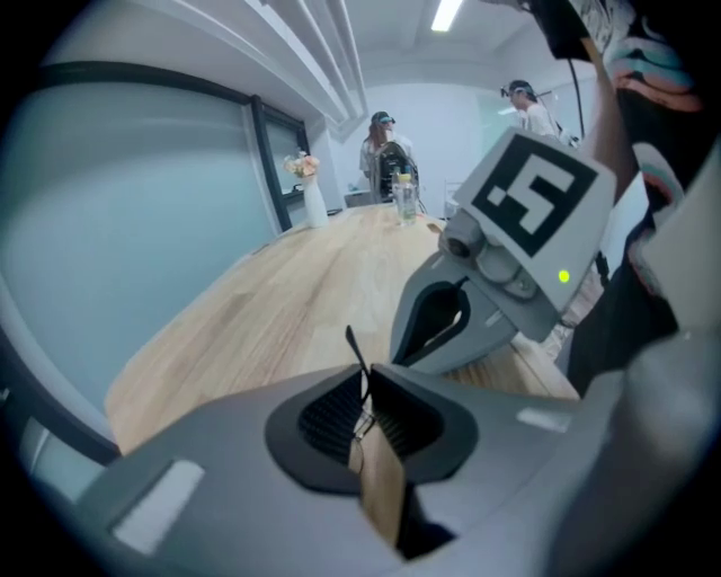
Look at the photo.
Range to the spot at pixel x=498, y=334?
About 89 millimeters.

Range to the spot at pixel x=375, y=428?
About 121 millimeters.

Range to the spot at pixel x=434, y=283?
About 134 millimeters.

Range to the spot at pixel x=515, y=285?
About 83 millimeters.

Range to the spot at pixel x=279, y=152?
About 1367 millimeters.

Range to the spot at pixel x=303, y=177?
About 642 millimeters.

